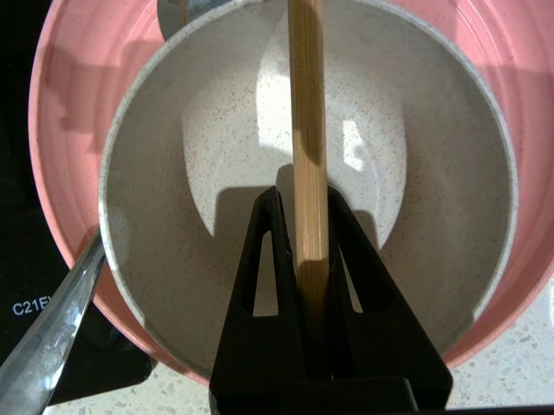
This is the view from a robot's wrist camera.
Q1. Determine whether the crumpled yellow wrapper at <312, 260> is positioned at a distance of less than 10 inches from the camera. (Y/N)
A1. The camera can't see the crumpled yellow wrapper from here.

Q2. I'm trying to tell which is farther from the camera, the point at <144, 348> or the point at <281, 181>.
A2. the point at <281, 181>

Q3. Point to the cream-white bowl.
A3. <421, 201>

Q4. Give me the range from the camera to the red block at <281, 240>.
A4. This photo doesn't show any red block.

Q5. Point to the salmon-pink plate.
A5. <553, 114>

